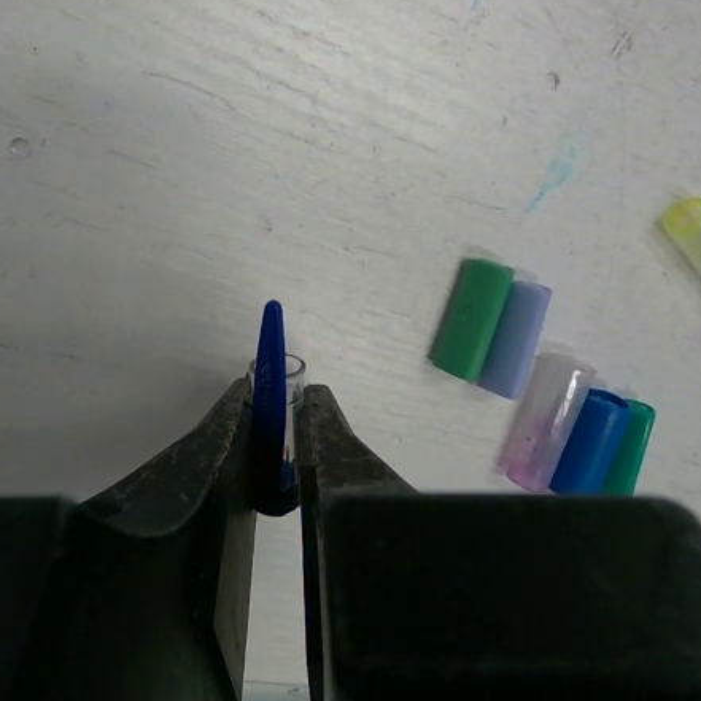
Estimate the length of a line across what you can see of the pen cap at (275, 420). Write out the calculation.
Real size ≈ 4.9 cm
Endpoints: (274, 515), (278, 302)
Size in the image = √((278 − 274)² + (515 − 302)²) = 213 px
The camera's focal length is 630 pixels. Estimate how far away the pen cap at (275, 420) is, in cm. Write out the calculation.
Distance from the camera = focal length × real size ÷ size in the image = 630 × 4.9 ÷ 213 = 14.5 cm
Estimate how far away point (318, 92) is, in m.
0.14
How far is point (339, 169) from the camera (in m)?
0.15
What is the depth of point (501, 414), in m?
0.18
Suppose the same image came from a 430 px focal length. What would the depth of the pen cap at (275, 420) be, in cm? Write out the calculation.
Distance from the camera = focal length × real size ÷ size in the image = 430 × 4.9 ÷ 213 = 9.9 cm
